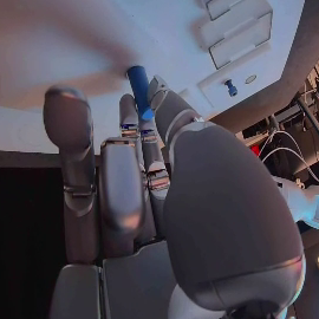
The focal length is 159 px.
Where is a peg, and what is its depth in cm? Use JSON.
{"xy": [140, 89], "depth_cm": 12.6}
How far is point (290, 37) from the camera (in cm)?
18.7
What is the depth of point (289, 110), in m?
1.199
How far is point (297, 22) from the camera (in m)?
0.161
